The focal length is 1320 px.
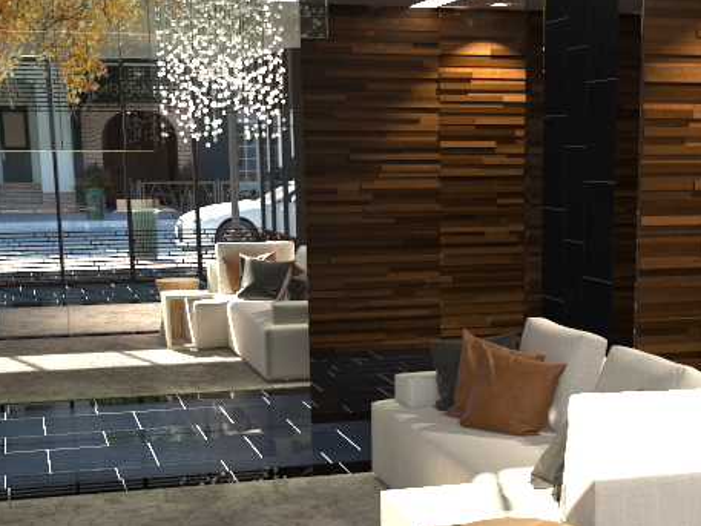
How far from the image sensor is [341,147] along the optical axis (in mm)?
11103

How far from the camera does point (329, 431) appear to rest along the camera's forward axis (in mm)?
7981

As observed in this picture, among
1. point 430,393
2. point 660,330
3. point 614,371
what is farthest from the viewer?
point 660,330

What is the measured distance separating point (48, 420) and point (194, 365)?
90 cm

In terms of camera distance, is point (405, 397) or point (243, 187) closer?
point (405, 397)

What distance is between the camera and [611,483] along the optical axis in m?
3.98

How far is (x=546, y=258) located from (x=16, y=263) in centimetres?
320

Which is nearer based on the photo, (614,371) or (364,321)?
(614,371)

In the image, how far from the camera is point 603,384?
5.38 meters

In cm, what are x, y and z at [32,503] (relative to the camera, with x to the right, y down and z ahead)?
(-152, 116, 639)

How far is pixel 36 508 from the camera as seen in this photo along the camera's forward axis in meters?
6.30

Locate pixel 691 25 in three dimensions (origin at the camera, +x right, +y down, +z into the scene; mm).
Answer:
(1802, -1242, 7116)

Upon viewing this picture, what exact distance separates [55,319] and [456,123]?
15.2ft

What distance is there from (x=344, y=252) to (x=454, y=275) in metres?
0.99

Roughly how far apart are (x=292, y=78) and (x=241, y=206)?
0.80m

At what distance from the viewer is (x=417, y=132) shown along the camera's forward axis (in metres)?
11.3

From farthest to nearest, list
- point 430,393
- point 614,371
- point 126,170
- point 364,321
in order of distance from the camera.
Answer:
point 364,321
point 126,170
point 430,393
point 614,371

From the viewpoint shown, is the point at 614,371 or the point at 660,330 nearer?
the point at 614,371

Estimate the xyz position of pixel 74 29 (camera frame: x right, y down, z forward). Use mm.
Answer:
(-1332, -1108, 6823)

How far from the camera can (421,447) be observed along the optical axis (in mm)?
5852

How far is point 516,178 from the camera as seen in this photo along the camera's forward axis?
11.5 meters

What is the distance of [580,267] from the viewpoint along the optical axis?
7.90 m

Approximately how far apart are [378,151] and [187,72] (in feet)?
11.5
